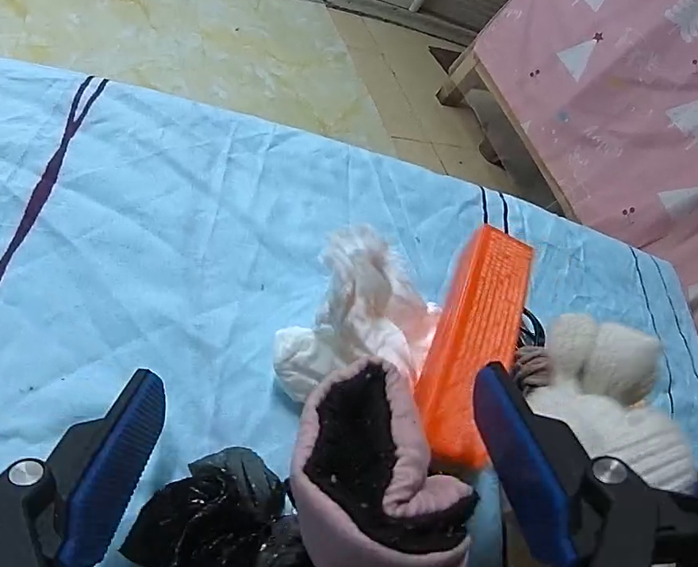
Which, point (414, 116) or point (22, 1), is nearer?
point (22, 1)

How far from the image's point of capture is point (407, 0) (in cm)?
198.7

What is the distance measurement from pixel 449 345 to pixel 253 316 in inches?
2.64

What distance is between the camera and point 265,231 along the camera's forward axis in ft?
0.606

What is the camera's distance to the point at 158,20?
53.17 inches

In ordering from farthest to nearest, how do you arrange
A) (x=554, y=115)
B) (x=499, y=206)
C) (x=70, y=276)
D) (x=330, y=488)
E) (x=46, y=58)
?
(x=554, y=115) → (x=46, y=58) → (x=499, y=206) → (x=70, y=276) → (x=330, y=488)

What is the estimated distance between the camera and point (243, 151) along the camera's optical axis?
199 mm

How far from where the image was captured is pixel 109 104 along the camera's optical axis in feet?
0.576

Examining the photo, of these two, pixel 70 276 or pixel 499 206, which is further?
pixel 499 206

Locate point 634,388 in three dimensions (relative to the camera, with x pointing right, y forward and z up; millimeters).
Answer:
(88, 130, -34)

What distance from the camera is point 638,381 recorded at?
13.0 centimetres

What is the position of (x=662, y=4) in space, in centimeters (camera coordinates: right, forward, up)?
(100.6, 110.3, 83.9)

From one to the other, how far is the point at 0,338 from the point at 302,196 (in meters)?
0.131

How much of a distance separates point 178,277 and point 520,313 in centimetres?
11.6

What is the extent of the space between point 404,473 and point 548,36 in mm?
1712

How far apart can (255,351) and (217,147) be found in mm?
89

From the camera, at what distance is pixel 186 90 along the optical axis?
1255 mm

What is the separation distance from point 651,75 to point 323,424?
5.159ft

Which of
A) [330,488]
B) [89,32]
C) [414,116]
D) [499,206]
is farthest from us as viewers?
[414,116]

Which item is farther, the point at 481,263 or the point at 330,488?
the point at 481,263

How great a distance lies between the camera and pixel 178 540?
0.099m

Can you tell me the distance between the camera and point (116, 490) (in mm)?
82

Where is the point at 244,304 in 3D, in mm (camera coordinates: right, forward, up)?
(-36, 166, -8)
